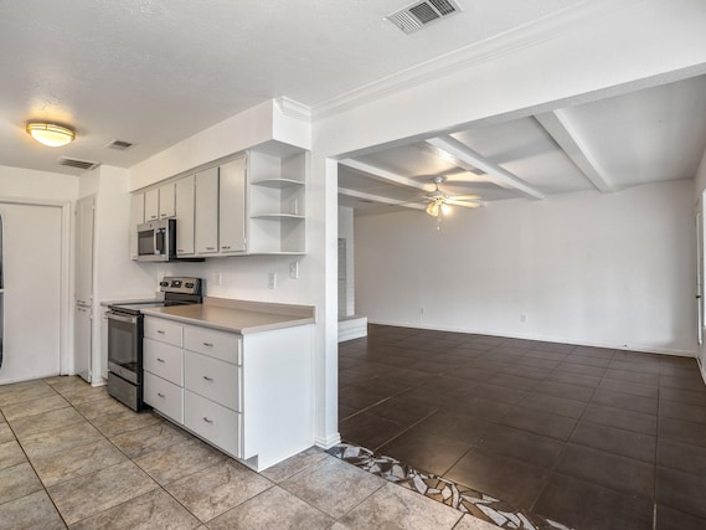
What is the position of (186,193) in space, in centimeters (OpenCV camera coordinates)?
(-152, -66, 360)

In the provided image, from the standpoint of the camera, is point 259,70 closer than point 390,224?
Yes

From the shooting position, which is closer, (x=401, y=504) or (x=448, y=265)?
(x=401, y=504)

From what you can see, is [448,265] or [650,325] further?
[448,265]

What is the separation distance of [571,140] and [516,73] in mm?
1816

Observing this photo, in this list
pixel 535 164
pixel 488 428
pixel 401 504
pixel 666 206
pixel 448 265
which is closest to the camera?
pixel 401 504

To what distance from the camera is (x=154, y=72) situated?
2.29m

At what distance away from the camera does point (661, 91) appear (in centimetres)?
276

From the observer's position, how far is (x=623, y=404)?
3736 mm

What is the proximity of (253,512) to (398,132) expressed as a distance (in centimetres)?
227

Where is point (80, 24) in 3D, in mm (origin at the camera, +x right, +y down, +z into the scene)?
(-1272, -1120, 1820)

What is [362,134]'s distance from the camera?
8.70 ft

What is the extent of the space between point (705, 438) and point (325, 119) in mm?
3588

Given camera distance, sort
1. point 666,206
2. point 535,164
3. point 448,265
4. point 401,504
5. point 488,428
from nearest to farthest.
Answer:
1. point 401,504
2. point 488,428
3. point 535,164
4. point 666,206
5. point 448,265

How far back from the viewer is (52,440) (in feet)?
9.36

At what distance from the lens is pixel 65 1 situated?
5.46ft

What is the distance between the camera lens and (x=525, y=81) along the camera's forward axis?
6.54ft

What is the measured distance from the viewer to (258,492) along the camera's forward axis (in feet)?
7.28

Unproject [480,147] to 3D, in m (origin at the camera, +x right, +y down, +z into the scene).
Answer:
(1.21, -1.12, 3.87)

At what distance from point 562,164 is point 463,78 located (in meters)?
3.04

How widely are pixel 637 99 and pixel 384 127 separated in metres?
1.85

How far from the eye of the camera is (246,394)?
241 centimetres

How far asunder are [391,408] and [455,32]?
2848mm
